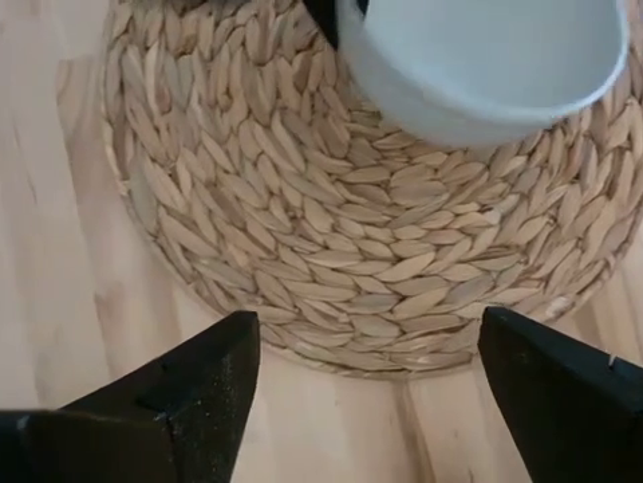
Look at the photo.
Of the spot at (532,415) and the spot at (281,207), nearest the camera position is the spot at (532,415).
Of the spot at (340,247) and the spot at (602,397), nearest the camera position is the spot at (602,397).
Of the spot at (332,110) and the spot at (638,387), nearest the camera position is the spot at (638,387).
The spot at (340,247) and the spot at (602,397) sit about 21.6 cm from each other.
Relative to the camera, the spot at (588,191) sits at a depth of 28.4 cm.
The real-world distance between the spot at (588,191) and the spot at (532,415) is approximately 25.3 cm.
